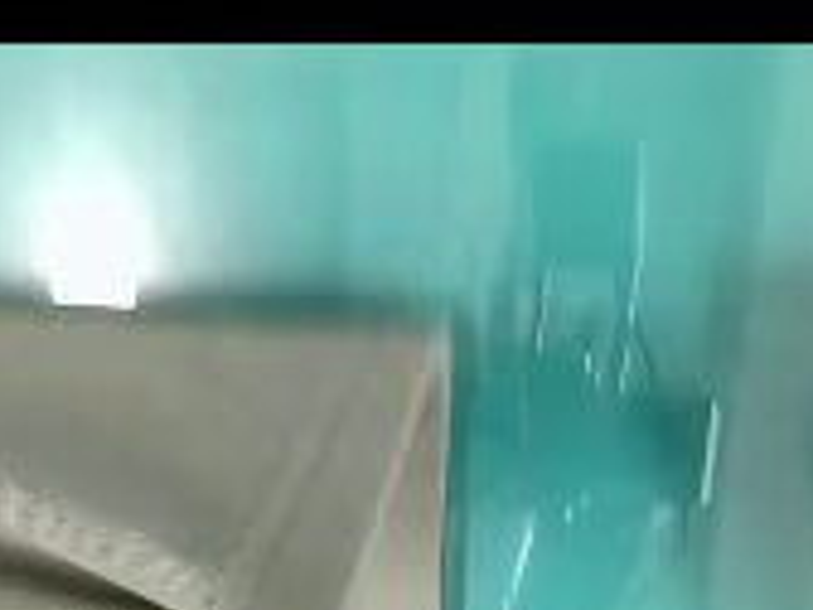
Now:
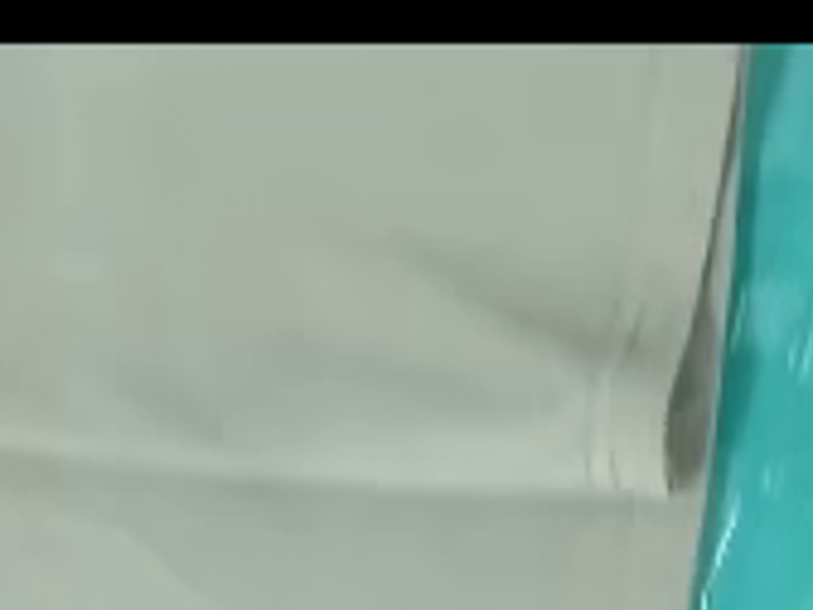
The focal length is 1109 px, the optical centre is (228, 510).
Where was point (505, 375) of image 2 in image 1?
out of view
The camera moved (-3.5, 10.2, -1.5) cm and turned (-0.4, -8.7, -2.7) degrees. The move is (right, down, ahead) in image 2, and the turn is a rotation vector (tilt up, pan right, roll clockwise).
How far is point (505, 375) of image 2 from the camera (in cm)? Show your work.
Match in image 1: out of view, so can't triangulate
Depth by eye ≈ 30.0 cm
